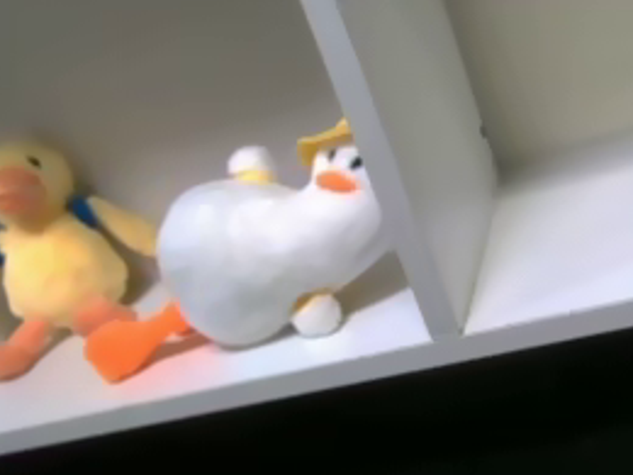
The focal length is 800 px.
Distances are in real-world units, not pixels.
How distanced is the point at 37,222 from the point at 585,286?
339mm

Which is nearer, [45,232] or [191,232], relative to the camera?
[191,232]

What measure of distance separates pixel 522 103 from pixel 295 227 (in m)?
0.184

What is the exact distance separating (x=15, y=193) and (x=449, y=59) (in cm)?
26.6

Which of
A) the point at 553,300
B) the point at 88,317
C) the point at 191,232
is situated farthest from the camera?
the point at 88,317

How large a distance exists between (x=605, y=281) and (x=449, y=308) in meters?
0.068

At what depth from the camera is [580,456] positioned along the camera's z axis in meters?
0.344

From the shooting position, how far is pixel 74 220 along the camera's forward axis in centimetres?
53.7

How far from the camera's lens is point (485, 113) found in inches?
19.26

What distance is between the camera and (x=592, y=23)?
0.451 meters

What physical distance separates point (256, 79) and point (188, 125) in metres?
0.056

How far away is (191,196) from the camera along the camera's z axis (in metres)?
0.422

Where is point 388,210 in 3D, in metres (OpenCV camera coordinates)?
(0.031, -0.011, 0.333)

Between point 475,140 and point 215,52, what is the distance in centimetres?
16.2

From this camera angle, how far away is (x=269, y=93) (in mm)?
501

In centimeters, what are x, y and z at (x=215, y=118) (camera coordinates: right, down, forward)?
(-5.8, -7.2, 51.7)

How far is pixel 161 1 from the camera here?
49.5 centimetres

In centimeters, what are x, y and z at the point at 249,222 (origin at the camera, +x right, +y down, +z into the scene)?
(-2.9, -0.6, 39.4)

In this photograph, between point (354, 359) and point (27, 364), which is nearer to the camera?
point (354, 359)

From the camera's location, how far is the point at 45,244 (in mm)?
520

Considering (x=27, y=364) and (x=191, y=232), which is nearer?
(x=191, y=232)

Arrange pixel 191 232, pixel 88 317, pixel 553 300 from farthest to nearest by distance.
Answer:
pixel 88 317 > pixel 191 232 > pixel 553 300

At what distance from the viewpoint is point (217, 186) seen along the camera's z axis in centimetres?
41.9
